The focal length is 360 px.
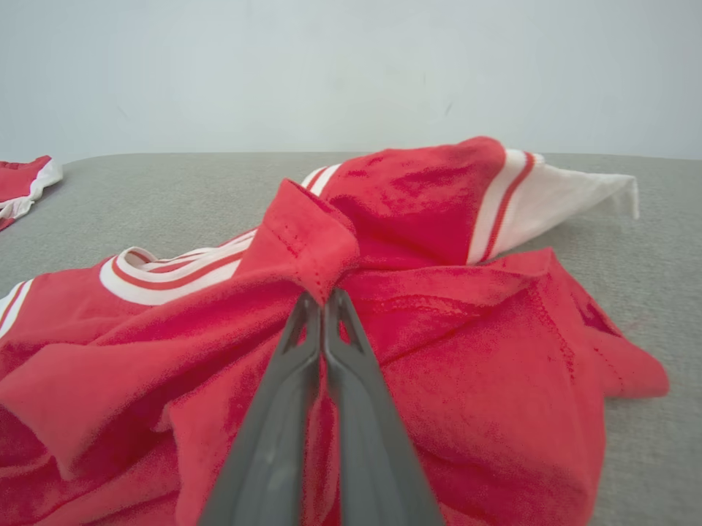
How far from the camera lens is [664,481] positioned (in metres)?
0.104

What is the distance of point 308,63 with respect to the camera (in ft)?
1.713

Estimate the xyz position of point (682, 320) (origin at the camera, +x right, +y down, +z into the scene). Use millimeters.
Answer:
(137, 23, 145)

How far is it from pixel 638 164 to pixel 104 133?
84.8cm

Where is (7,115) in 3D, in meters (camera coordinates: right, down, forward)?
(-0.754, -0.327, 0.757)

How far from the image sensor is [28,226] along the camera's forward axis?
32.6 cm

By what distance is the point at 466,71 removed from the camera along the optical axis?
472 mm

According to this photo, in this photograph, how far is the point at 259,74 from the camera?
553mm

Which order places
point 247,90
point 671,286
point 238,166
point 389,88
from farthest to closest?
point 247,90 → point 389,88 → point 238,166 → point 671,286

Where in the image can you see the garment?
[438, 351]

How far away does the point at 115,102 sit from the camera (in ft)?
2.159

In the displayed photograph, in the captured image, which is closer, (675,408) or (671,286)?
(675,408)

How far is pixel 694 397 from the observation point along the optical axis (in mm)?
121

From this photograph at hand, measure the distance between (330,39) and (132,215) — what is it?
0.361 metres

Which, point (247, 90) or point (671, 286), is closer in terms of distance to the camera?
point (671, 286)

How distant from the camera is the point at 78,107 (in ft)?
2.259

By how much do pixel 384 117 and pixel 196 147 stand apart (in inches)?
13.95

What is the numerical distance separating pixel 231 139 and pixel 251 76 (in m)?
0.115
